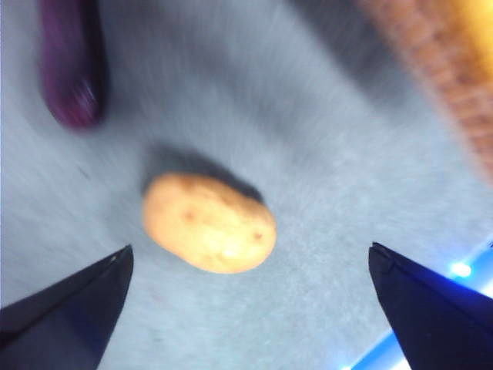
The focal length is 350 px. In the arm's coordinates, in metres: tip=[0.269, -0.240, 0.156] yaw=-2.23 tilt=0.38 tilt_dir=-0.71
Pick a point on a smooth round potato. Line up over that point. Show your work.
Smooth round potato: pixel (209, 223)
Where the gripper would land: (250, 230)
Error right in the picture ≈ -0.026 m
Error up in the picture ≈ 0.005 m
Picture right, in the arm's axes = (cos(yaw), sin(yaw)) = (cos(-2.23), sin(-2.23)) = (-0.612, -0.790)
Picture up, in the arm's axes = (-sin(yaw), cos(yaw)) = (0.790, -0.612)
Move = error right · picture right + error up · picture up = -0.026 · (-0.612, -0.790) + 0.005 · (0.790, -0.612) = (0.020, 0.017) m
Target = tip + move = (0.269, -0.240) + (0.020, 0.017) = (0.289, -0.223) m
Distance to move = √(0.020² + 0.017²) = 0.026 m
Lined up before moving (within 0.02 m)? 0.026 ≥ 0.02, so no
